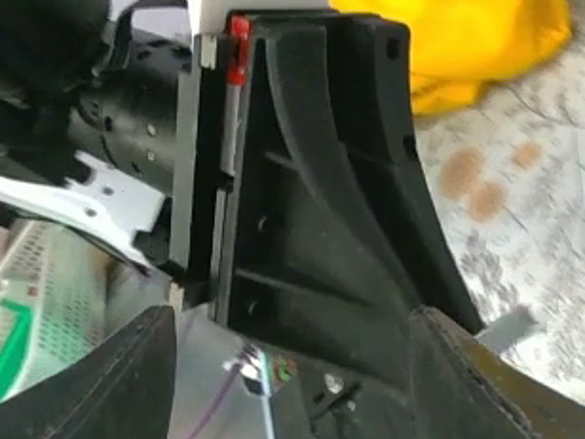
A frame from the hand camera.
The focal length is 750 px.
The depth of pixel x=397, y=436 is 448 mm.
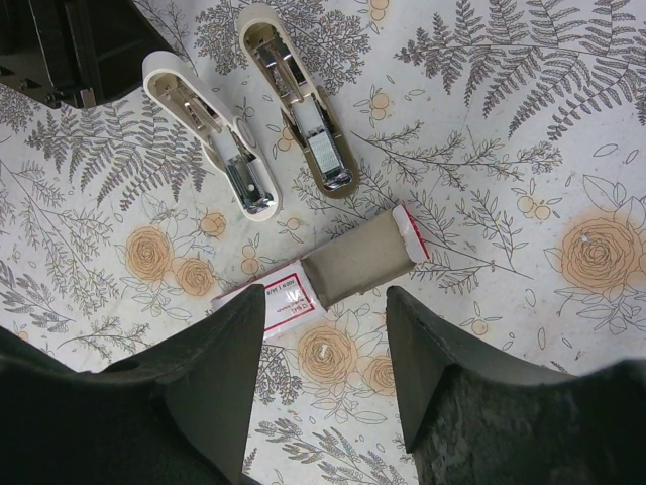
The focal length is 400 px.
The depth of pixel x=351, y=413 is 258 mm.
